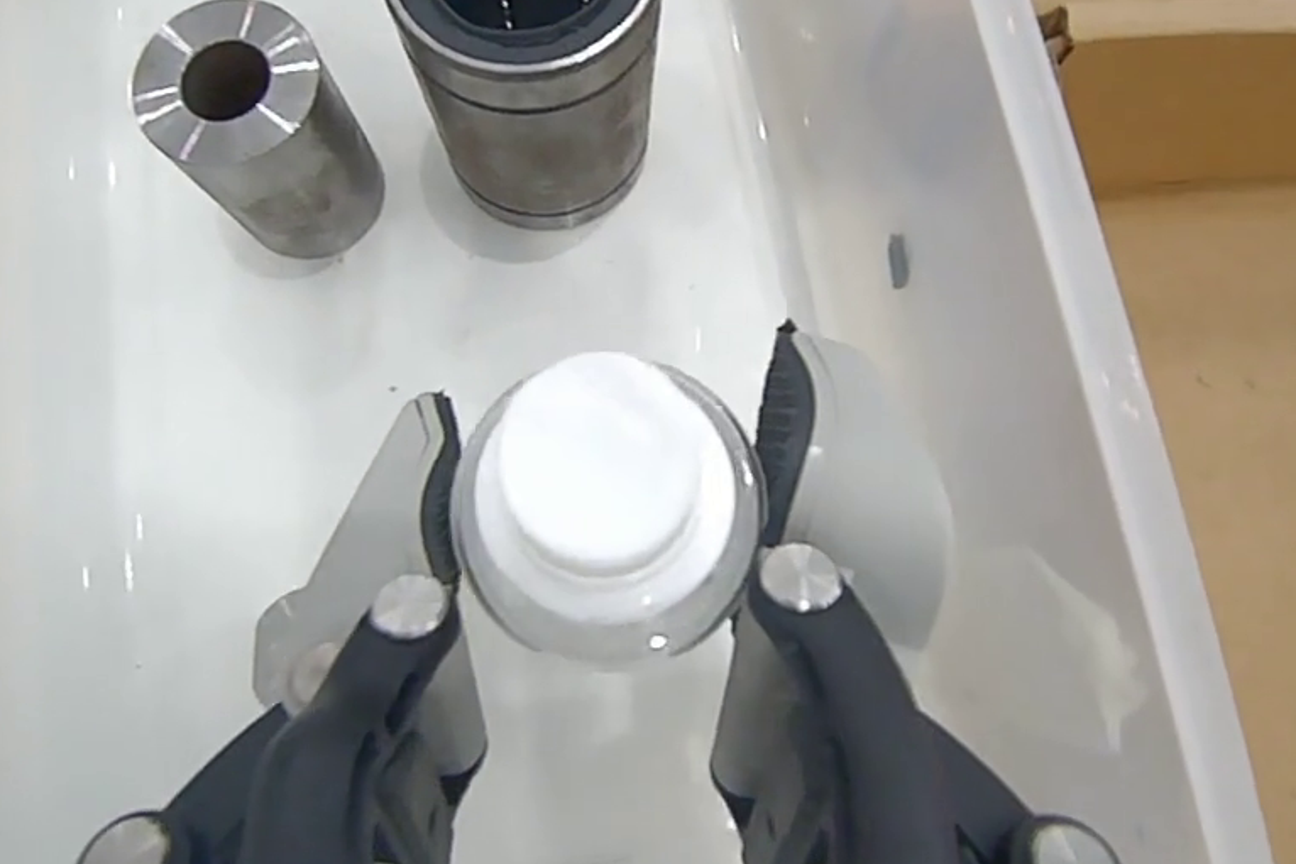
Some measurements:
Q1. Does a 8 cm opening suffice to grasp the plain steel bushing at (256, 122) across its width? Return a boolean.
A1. True

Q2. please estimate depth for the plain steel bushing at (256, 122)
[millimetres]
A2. 157 mm

